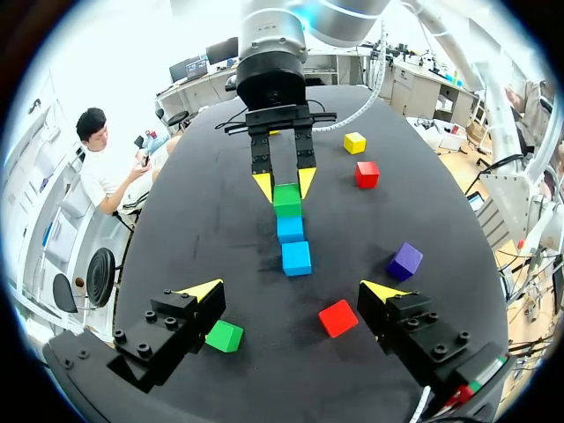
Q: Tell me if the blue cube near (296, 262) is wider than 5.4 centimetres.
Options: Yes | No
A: No
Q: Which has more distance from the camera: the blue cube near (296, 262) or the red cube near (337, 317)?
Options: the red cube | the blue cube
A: the blue cube
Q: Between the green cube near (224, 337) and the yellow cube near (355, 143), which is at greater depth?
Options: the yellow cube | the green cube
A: the yellow cube
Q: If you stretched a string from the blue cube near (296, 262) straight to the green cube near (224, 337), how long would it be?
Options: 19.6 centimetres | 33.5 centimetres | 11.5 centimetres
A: 11.5 centimetres
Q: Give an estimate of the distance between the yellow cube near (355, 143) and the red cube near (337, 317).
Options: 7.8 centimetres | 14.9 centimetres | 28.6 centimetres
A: 28.6 centimetres
